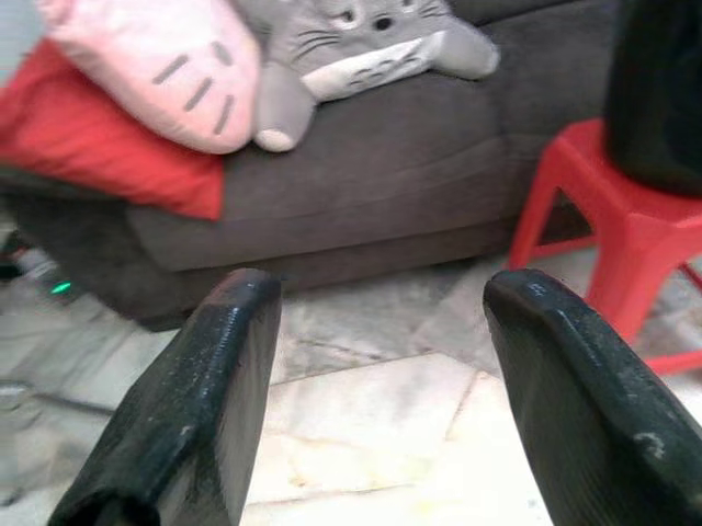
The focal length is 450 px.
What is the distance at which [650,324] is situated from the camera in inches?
33.91

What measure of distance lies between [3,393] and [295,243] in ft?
1.575

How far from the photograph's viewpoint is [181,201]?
714 mm

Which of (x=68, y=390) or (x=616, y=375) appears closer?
(x=616, y=375)

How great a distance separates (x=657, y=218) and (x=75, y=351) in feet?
3.749

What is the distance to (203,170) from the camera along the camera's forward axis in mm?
715

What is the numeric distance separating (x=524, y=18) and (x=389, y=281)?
651 millimetres

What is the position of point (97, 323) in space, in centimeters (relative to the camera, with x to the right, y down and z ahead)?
(-62.3, 15.2, 107.0)

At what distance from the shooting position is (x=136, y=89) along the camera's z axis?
0.595 m

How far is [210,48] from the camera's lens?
653 mm

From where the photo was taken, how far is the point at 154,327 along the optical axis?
1000 millimetres

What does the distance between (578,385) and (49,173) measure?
0.748 metres

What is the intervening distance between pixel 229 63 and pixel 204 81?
6.5 centimetres

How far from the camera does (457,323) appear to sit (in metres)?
0.918

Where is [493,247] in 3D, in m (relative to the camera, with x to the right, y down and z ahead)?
(0.278, -0.028, 0.906)

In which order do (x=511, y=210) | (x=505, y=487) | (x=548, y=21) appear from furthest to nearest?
(x=548, y=21) > (x=511, y=210) > (x=505, y=487)

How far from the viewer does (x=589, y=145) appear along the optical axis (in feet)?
2.041

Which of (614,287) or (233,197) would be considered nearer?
(614,287)

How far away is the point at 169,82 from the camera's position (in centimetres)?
60.6

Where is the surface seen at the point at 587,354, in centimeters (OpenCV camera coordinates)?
(3.4, 1.4, 6.5)

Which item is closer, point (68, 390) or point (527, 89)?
point (527, 89)

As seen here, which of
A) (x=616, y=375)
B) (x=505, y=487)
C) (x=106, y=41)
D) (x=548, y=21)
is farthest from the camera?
(x=548, y=21)

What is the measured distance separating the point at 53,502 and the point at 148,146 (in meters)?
0.662
